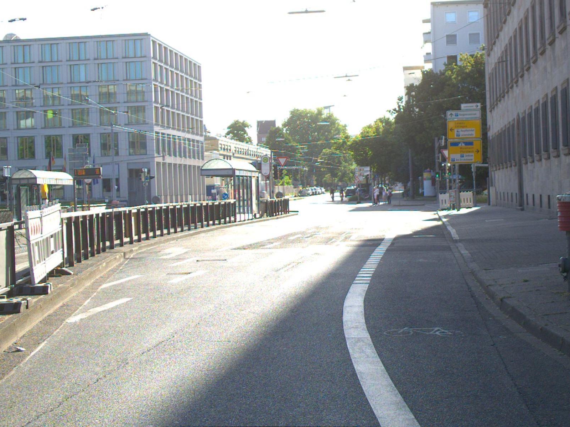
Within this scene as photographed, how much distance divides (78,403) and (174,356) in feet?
7.66

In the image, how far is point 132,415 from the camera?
27.3 ft

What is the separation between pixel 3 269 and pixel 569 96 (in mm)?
31655

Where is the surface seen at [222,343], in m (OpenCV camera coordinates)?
(-0.62, 1.28, 12.10)

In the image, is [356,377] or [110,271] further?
[110,271]

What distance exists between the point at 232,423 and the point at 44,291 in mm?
8472

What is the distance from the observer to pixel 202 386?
31.0 ft

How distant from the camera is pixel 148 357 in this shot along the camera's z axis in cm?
1114

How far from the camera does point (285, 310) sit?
594 inches

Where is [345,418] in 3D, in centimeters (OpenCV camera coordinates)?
(40, 136, 818)

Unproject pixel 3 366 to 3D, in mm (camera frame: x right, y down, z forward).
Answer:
(-2468, 1331, 10652)

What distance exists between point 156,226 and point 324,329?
24.2 metres

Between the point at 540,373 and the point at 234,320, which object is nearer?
the point at 540,373

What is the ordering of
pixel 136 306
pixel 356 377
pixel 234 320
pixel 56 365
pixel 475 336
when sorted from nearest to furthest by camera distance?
pixel 356 377
pixel 56 365
pixel 475 336
pixel 234 320
pixel 136 306

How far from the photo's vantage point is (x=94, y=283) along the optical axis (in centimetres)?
1935

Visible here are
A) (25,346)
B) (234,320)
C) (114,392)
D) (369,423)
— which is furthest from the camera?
(234,320)

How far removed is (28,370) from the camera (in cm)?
1046

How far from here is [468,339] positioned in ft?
40.2

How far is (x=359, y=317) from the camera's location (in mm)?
14172

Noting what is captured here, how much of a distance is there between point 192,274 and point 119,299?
4450 mm

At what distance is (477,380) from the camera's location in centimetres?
977

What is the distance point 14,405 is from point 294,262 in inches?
627

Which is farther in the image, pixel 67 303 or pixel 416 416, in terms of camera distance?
pixel 67 303
